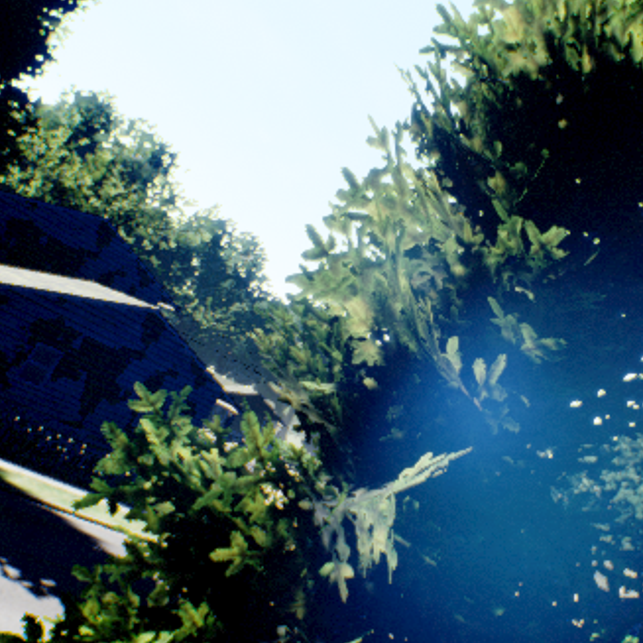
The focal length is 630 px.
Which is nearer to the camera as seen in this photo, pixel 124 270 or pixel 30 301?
pixel 30 301

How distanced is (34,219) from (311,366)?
1189 inches

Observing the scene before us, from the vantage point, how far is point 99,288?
30972mm

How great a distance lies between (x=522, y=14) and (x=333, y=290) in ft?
13.6

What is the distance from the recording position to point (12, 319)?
25101 mm

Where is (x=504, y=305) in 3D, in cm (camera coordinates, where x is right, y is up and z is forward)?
(231, 19, 757)

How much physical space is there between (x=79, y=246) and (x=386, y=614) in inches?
1303

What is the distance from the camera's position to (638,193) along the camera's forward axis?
756cm

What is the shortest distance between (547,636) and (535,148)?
19.5 ft

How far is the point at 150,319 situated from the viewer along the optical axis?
28173 millimetres

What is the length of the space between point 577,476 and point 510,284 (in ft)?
136

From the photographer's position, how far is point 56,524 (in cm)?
1777

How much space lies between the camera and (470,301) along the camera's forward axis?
24.6 ft

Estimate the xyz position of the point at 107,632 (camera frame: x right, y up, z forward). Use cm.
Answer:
(-215, -325, 706)

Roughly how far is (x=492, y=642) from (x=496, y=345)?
302 centimetres

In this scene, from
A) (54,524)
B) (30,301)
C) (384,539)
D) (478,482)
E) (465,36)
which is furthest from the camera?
(30,301)

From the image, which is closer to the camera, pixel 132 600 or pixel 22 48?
pixel 132 600

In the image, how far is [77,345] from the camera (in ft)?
87.4

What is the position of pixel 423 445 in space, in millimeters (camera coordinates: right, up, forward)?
(1344, -1578, 7866)

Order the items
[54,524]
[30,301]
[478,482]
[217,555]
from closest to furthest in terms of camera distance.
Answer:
[217,555] < [478,482] < [54,524] < [30,301]

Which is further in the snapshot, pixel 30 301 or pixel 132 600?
pixel 30 301

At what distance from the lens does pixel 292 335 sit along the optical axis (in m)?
9.00

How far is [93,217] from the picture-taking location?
3557 centimetres
